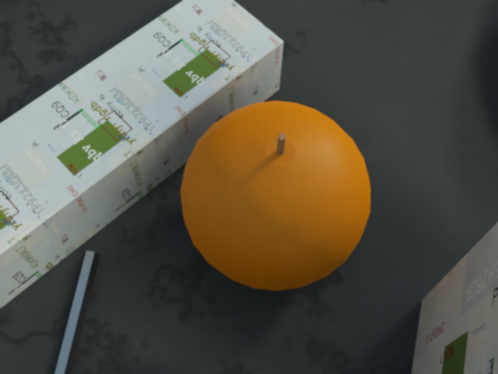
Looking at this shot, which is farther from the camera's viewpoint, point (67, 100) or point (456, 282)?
point (67, 100)

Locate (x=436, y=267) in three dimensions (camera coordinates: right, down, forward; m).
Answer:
(0.078, 0.034, 0.249)

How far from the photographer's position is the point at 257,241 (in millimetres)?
195

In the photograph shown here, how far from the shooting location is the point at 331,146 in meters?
0.203

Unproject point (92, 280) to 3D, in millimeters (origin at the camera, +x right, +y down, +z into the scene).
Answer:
(-63, 37, 241)

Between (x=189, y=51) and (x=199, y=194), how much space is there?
0.253 feet

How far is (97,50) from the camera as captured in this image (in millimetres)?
297

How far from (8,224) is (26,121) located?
0.144 feet

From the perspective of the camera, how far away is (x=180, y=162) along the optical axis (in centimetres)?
26.5

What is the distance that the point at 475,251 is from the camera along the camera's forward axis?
0.185m

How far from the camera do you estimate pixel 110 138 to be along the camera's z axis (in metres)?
0.233

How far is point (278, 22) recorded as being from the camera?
0.306 meters

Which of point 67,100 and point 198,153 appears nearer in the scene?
point 198,153

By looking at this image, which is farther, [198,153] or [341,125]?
[341,125]

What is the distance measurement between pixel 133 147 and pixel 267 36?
7.6cm

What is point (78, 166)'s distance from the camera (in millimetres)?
227

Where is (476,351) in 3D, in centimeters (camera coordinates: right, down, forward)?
(6.1, 4.4, 16.1)

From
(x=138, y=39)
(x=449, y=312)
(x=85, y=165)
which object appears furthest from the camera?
(x=138, y=39)

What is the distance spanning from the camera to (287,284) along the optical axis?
0.687 ft

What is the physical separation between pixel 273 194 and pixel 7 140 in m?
0.111

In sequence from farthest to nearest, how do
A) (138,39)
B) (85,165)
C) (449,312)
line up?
(138,39), (85,165), (449,312)

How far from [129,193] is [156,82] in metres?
0.047

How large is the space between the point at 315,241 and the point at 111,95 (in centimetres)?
10.5
